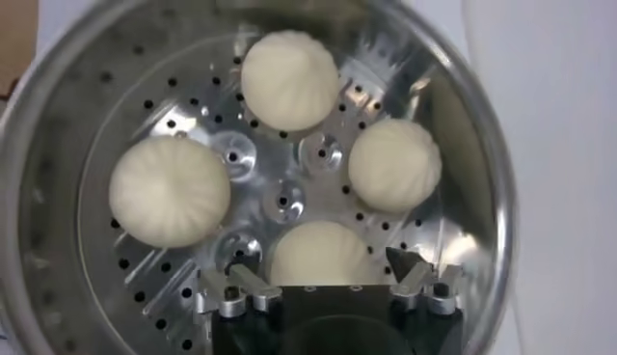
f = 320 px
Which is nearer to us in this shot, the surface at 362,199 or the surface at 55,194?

the surface at 55,194

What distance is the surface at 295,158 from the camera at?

roughly 10 inches

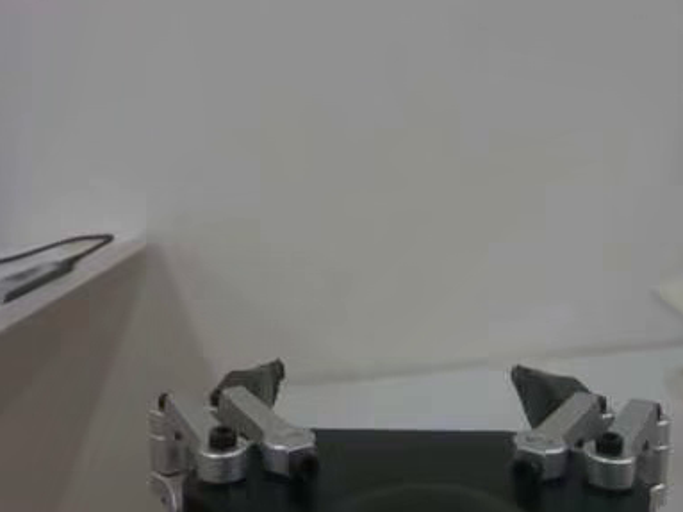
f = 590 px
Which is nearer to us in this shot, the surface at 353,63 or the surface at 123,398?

the surface at 353,63

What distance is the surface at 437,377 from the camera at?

roughly 26 inches

